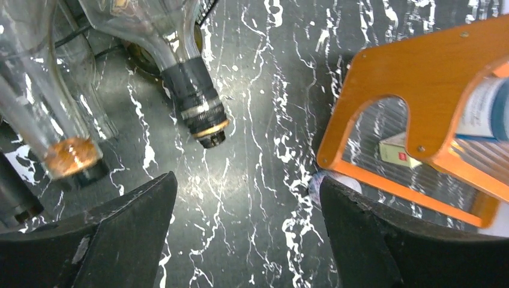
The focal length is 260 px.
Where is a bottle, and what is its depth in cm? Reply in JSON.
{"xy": [483, 126], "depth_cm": 24.5}
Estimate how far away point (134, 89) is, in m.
0.296
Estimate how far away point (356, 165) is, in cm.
43.1
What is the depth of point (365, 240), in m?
0.088
